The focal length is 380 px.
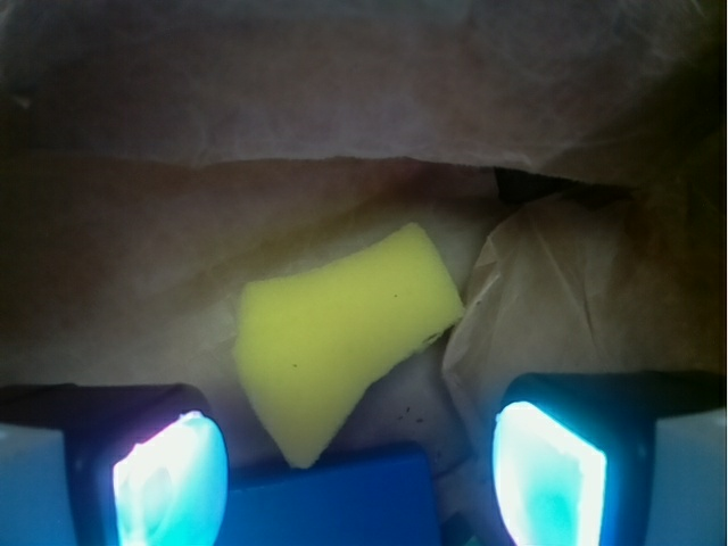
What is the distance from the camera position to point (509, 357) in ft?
0.36

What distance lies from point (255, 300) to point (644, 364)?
0.386 feet

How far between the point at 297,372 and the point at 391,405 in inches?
1.47

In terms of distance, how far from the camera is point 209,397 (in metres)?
0.11

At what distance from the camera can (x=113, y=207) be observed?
0.10 meters

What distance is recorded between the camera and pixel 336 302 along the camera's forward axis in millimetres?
88

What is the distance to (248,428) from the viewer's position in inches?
4.12

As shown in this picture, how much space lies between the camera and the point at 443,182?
0.358 feet

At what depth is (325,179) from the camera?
0.333 ft

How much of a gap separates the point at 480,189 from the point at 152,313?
0.333ft

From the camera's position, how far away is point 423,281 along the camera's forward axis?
9.1 centimetres

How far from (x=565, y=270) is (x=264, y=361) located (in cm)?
9.2

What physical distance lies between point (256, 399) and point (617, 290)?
10.7 cm

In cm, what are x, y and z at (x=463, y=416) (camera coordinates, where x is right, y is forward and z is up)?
(3.5, 10.9, -4.1)

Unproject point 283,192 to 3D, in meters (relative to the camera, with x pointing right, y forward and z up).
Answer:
(-0.017, 0.101, 0.023)

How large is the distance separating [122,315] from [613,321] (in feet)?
0.47

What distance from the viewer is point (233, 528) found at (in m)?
0.09

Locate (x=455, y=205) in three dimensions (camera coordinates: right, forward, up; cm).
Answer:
(3.2, 10.9, 2.1)
